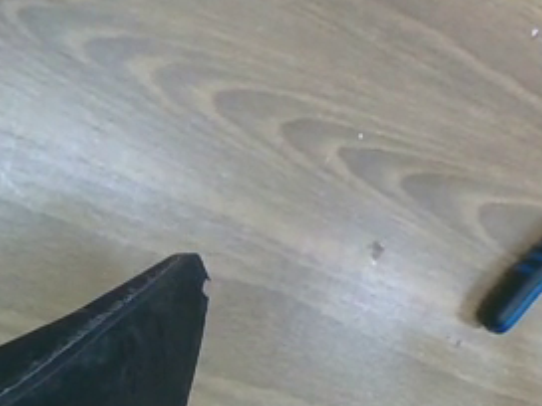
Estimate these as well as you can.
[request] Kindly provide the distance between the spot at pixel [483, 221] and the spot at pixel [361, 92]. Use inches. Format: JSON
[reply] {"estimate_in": 2.8}
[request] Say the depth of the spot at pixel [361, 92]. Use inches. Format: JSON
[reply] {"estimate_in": 11.6}
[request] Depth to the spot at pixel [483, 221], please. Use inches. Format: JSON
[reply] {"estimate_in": 12.0}
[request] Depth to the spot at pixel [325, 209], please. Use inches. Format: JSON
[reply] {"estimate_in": 11.4}
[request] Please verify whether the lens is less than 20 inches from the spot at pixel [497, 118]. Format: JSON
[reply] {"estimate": true}
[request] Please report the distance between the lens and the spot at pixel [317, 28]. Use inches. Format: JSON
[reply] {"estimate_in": 11.4}
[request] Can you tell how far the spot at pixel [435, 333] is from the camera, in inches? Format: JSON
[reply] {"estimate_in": 11.8}
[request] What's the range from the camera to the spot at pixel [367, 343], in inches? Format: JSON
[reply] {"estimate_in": 11.5}
